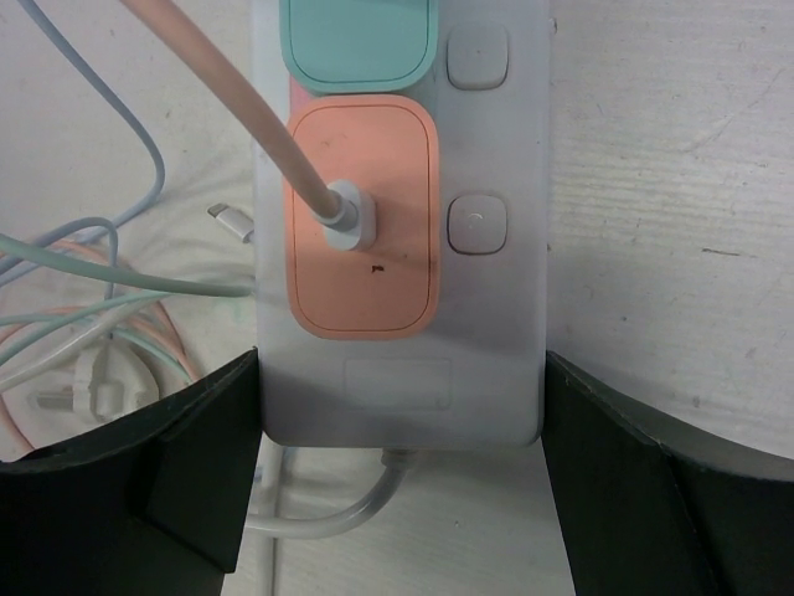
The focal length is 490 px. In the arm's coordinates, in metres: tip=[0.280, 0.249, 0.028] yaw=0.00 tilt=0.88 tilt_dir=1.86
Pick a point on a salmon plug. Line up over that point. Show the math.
Salmon plug: at (372, 286)
Spot straight below the gripper: (402, 364)
Offset right in the picture: about 0.007 m, ignoring height (the point only appears left of the landing spot because of the viewpoint)
Offset up in the picture: about 0.024 m
Picture right, in the arm's axes = (cos(yaw), sin(yaw)) = (cos(0.00), sin(0.00)) = (1.000, 0.000)
Picture up, in the arm's axes = (-sin(yaw), cos(yaw)) = (0.000, 1.000)
Move = offset right * picture right + offset up * picture up = 0.007 * (1.000, 0.000) + 0.024 * (0.000, 1.000) = (0.007, 0.024) m
New position = tip + move = (0.280, 0.249) + (0.007, 0.024) = (0.287, 0.273) m
Distance to move = sqrt(0.007^2 + 0.024^2) = 0.025 m
Already lined up (within 0.02 m)? 0.025 >= 0.02, so no
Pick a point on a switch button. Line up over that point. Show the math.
Switch button: at (478, 224)
Spot straight below the gripper: (402, 364)
Offset right in the picture: about 0.027 m
Offset up in the picture: about 0.040 m
Picture right, in the arm's axes = (cos(yaw), sin(yaw)) = (cos(0.00), sin(0.00)) = (1.000, 0.000)
Picture up, in the arm's axes = (-sin(yaw), cos(yaw)) = (0.000, 1.000)
Move = offset right * picture right + offset up * picture up = 0.027 * (1.000, 0.000) + 0.040 * (0.000, 1.000) = (0.027, 0.040) m
New position = tip + move = (0.280, 0.249) + (0.027, 0.040) = (0.307, 0.289) m
Distance to move = sqrt(0.027^2 + 0.040^2) = 0.048 m
Already lined up (within 0.02 m)? 0.048 >= 0.02, so no
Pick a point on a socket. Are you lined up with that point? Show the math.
Socket: at (496, 335)
Spot straight below the gripper: (402, 364)
Offset right in the picture: about 0.031 m
Offset up in the picture: about 0.011 m
Picture right, in the arm's axes = (cos(yaw), sin(yaw)) = (cos(0.00), sin(0.00)) = (1.000, 0.000)
Picture up, in the arm's axes = (-sin(yaw), cos(yaw)) = (0.000, 1.000)
Move = offset right * picture right + offset up * picture up = 0.031 * (1.000, 0.000) + 0.011 * (0.000, 1.000) = (0.031, 0.011) m
New position = tip + move = (0.280, 0.249) + (0.031, 0.011) = (0.311, 0.260) m
Distance to move = sqrt(0.031^2 + 0.011^2) = 0.033 m
Lined up (within 0.02 m)? 0.033 >= 0.02, so no
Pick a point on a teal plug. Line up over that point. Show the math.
Teal plug: at (360, 37)
Spot straight below the gripper: (402, 364)
Offset right in the picture: about 0.006 m, ignoring height (the point only appears left of the landing spot because of the viewpoint)
Offset up in the picture: about 0.078 m
Picture right, in the arm's axes = (cos(yaw), sin(yaw)) = (cos(0.00), sin(0.00)) = (1.000, 0.000)
Picture up, in the arm's axes = (-sin(yaw), cos(yaw)) = (0.000, 1.000)
Move = offset right * picture right + offset up * picture up = 0.006 * (1.000, 0.000) + 0.078 * (0.000, 1.000) = (0.006, 0.078) m
New position = tip + move = (0.280, 0.249) + (0.006, 0.078) = (0.286, 0.327) m
Distance to move = sqrt(0.006^2 + 0.078^2) = 0.078 m
Already lined up (within 0.02 m)? 0.078 >= 0.02, so no
